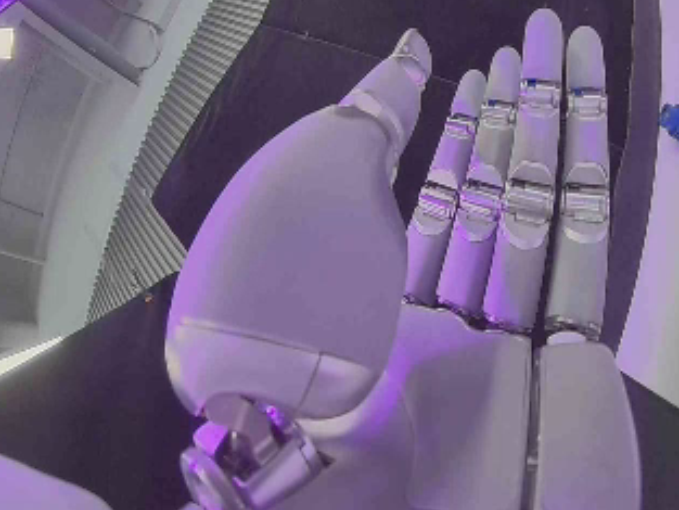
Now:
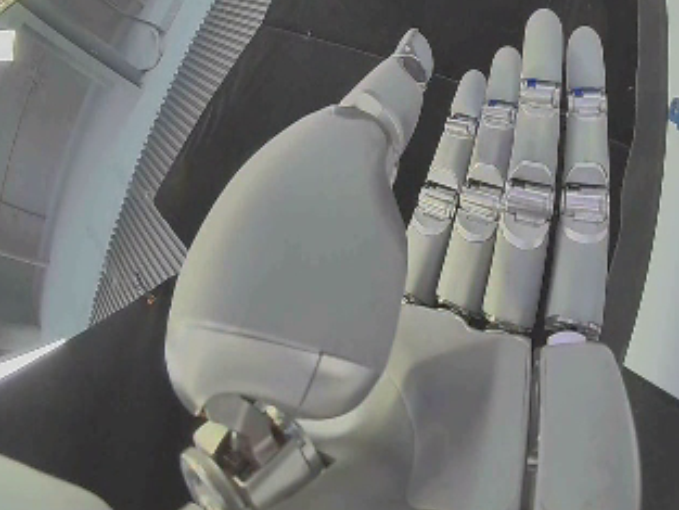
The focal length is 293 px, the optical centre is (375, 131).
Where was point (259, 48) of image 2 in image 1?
[257, 48]
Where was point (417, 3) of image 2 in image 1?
[416, 3]
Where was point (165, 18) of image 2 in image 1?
[163, 16]
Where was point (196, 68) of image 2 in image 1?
[193, 66]
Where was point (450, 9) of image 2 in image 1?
[448, 10]
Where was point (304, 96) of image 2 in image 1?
[302, 95]
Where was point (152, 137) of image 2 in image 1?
[150, 135]
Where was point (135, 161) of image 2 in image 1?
[133, 159]
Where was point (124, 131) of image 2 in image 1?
[122, 129]
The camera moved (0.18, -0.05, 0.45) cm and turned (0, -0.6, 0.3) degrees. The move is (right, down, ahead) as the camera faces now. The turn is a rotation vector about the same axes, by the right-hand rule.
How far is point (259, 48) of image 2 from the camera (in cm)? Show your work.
In image 1: (257, 48)
Lens distortion: too large to triangulate
Estimated depth: about 107.1 cm
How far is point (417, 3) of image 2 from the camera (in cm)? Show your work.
In image 1: (416, 3)
Lens distortion: too large to triangulate
Estimated depth: about 89.3 cm
